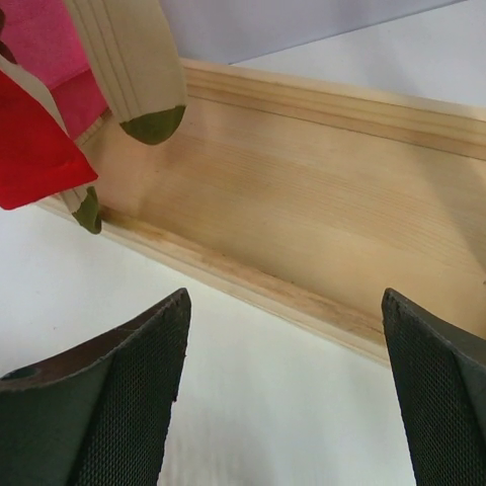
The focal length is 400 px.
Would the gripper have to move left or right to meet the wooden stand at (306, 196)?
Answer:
right
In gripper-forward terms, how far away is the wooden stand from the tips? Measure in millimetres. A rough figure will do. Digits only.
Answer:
210
